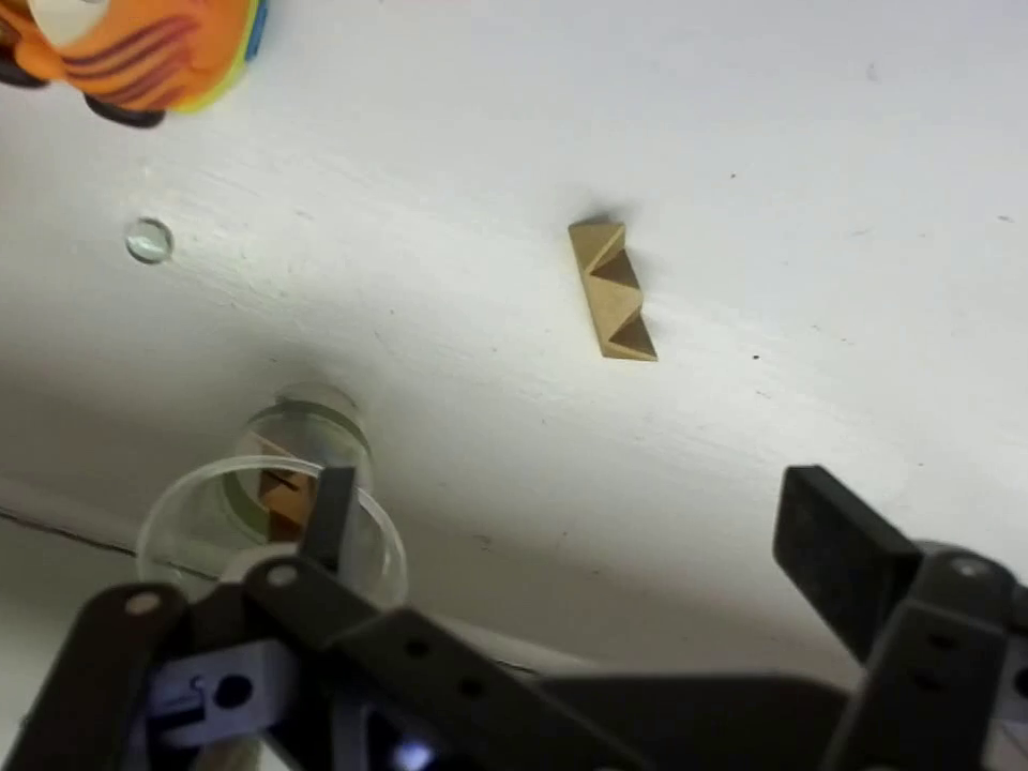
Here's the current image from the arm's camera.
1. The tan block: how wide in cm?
2.3 centimeters.
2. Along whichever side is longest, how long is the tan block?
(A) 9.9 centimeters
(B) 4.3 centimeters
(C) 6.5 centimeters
C
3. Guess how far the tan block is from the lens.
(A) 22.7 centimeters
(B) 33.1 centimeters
B
